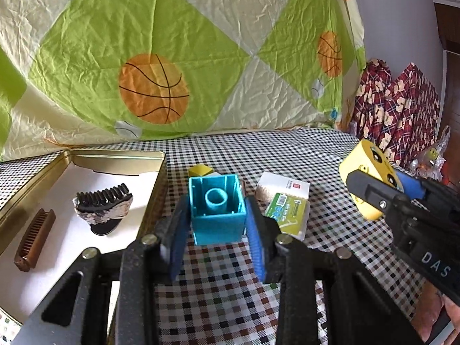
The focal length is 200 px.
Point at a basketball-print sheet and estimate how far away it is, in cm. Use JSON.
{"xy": [95, 34], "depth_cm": 30.2}
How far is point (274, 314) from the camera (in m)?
0.124
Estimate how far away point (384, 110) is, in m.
0.616
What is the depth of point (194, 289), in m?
0.150
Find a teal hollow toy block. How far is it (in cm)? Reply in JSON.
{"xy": [218, 209], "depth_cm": 11.8}
